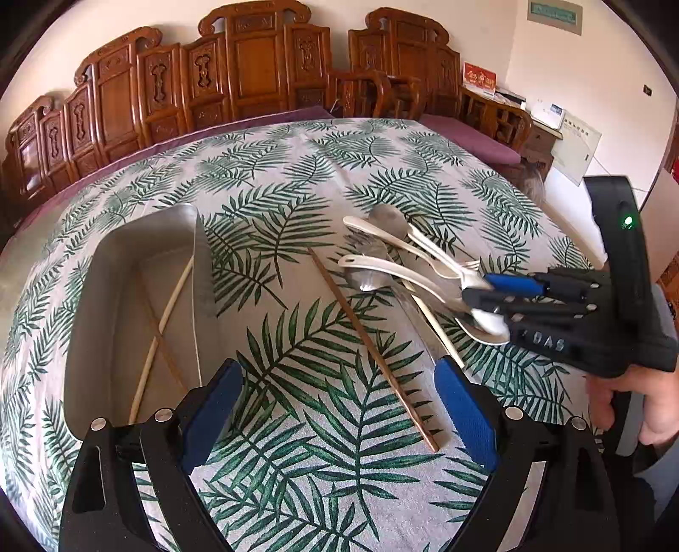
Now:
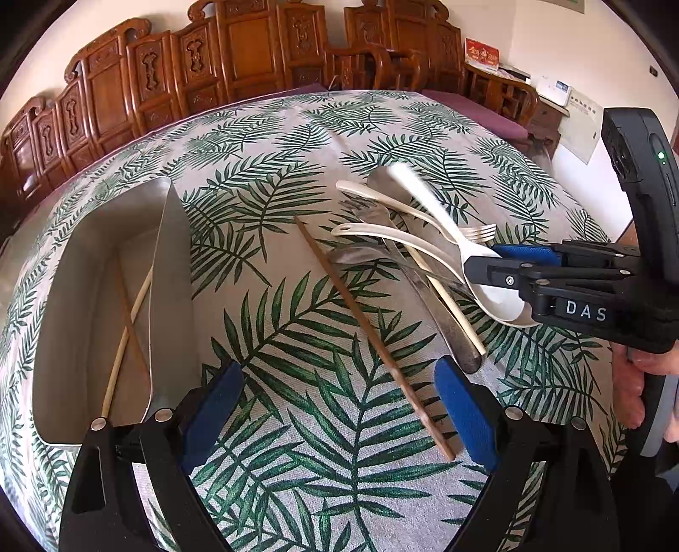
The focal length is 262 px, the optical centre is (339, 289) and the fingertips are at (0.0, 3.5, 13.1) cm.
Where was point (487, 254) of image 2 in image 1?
[479, 285]
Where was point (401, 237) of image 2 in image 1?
[396, 271]
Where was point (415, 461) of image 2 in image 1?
[406, 452]
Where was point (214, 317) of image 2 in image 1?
[238, 334]
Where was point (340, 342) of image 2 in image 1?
[346, 357]
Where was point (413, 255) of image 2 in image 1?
[406, 286]
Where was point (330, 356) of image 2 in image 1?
[338, 368]
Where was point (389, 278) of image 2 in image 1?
[386, 305]
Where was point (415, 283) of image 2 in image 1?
[406, 309]
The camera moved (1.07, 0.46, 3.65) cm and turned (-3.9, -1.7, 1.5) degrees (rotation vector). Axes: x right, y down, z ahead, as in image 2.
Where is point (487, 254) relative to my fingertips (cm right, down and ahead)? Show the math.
Match in image 1: (479, 285)
Lens distortion: too large to triangulate
Depth by eye: about 15.1 cm
Right of the camera: about 9.7 cm
Down from the camera: about -2.3 cm
Offset = (right, down, depth) - fingertips = (9.7, -2.3, 15.1) - (0.0, 3.5, 13.1) = (9.7, -5.8, 2.0) cm
Would the fingertips close on that exact spot? no
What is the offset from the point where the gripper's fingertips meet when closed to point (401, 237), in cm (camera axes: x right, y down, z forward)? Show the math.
Match in image 1: (396, 271)
Lens distortion: too large to triangulate
Depth by eye: about 17.0 cm
Right of the camera: about 4.2 cm
Down from the camera: about -3.4 cm
Offset = (right, down, depth) - fingertips = (4.2, -3.4, 17.0) - (0.0, 3.5, 13.1) = (4.2, -6.9, 3.9) cm
Would the fingertips close on that exact spot? no
